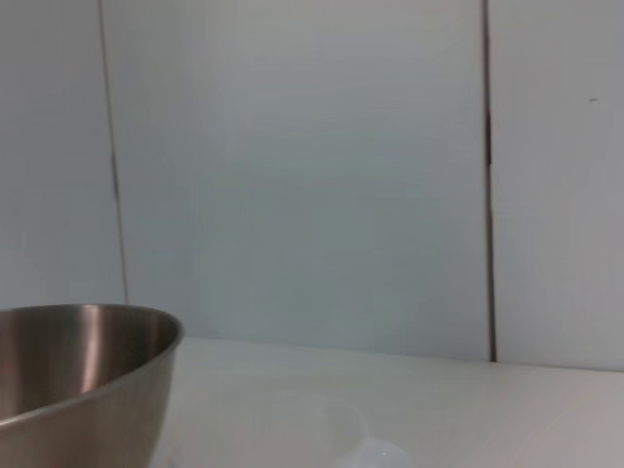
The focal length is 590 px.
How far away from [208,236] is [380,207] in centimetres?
19.1

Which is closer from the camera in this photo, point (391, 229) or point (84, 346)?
point (84, 346)

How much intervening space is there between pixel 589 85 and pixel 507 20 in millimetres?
79

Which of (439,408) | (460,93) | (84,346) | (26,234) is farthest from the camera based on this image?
(26,234)

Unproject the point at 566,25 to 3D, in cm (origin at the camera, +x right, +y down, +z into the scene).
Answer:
(18.5, -15.7, 44.5)

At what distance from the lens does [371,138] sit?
1.706ft

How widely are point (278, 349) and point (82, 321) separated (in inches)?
9.52

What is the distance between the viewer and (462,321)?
1.681 ft

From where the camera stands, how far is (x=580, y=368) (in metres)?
0.48

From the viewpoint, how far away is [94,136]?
0.65m

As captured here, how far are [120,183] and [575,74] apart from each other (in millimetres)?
458

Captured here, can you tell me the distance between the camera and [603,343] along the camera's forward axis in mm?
470

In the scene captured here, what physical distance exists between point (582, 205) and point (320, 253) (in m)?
0.23

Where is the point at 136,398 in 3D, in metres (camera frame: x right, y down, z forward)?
(-0.075, 0.067, 0.245)

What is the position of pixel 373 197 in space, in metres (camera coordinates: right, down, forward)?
(0.049, -0.034, 0.527)

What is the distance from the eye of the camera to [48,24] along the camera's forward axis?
0.65 metres

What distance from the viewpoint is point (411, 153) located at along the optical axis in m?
0.51

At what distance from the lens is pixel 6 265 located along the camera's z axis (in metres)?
0.73

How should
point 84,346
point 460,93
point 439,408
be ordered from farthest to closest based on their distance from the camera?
point 460,93, point 439,408, point 84,346

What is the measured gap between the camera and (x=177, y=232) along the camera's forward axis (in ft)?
2.05

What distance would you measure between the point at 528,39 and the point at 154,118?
1.206 ft

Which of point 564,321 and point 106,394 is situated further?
point 564,321

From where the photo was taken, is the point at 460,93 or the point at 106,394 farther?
the point at 460,93
